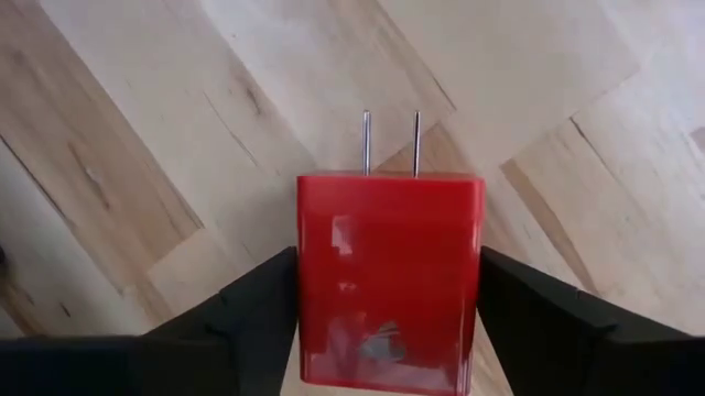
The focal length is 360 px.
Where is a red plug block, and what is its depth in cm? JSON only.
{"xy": [388, 287], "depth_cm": 8.1}
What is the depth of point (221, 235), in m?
0.105
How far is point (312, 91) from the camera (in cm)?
9.5
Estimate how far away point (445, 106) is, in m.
0.091
